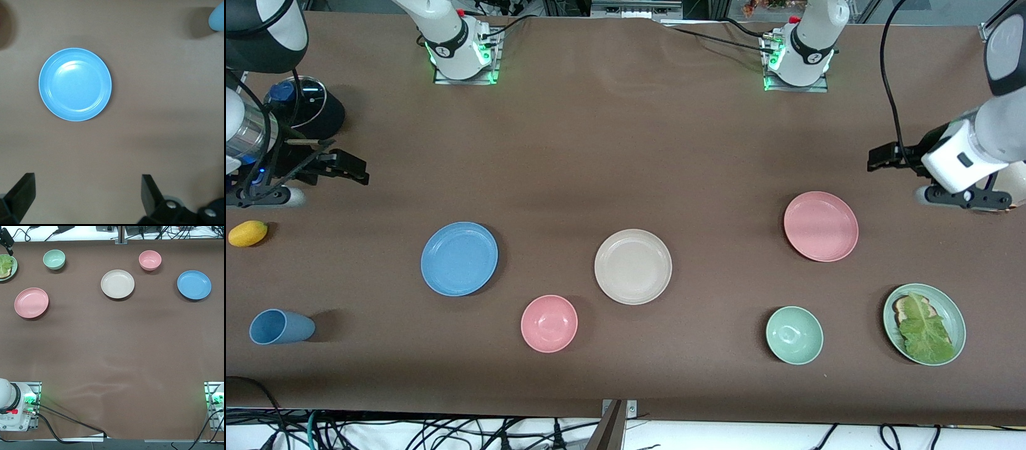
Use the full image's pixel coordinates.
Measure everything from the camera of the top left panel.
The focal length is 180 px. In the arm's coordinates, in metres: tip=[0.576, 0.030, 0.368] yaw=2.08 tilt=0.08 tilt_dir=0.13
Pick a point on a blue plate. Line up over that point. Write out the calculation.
Blue plate: pixel (75, 84)
Spot straight below the gripper: (100, 110)
Offset right in the image ~ -0.069 m
Offset up in the image ~ 0.073 m
Image right, in the arm's axes = (cos(yaw), sin(yaw)) = (cos(2.08), sin(2.08)) = (-0.487, 0.873)
Image up, in the arm's axes = (-sin(yaw), cos(yaw)) = (-0.873, -0.487)
Move = offset right * image right + offset up * image up = -0.069 * (-0.487, 0.873) + 0.073 * (-0.873, -0.487) = (-0.030, -0.096) m
New position = tip + move = (0.576, 0.030) + (-0.030, -0.096) = (0.546, -0.066) m
Length of the move = sqrt((-0.030)**2 + (-0.096)**2) = 0.101 m
Lined up before the move (within 0.02 m)? 0.101 >= 0.02, so no
